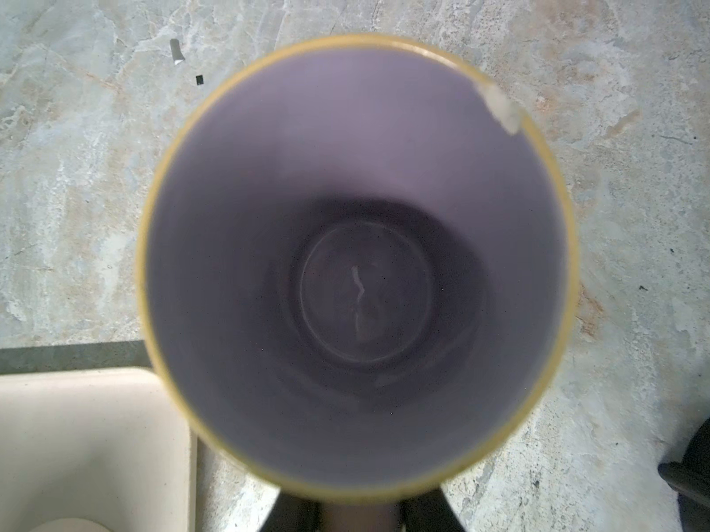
Input: the depth at the spot at pixel (x=206, y=514)? (Unit: cm)
Output: 16 centimeters
Input: So how far away from us is the spot at pixel (x=647, y=244) in this picture? (Unit: cm)
Output: 17 centimeters
Input: Distance of the spot at pixel (x=560, y=32) from the lens? (Unit: cm)
Output: 20 centimeters
Input: From this vantage point, how far off is the spot at pixel (x=34, y=433)? (Unit: cm)
Output: 16 centimeters
Input: Is the spot at pixel (x=61, y=269) less than 10 centimeters out from the lens? Reply YES or NO.
Output: NO
Input: Guess how far the spot at pixel (x=22, y=416) is from the lens. (Unit: cm)
Output: 16 centimeters
Input: Say the depth of the spot at pixel (x=14, y=473). (Unit: cm)
Output: 16 centimeters
